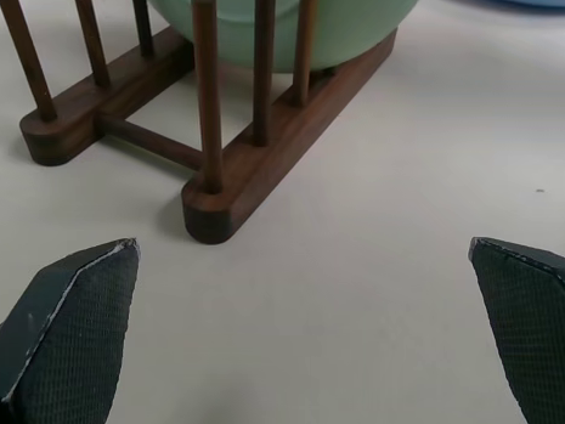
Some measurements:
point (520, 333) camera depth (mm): 87
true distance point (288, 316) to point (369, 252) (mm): 47
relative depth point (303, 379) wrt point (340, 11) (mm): -57
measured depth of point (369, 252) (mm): 197
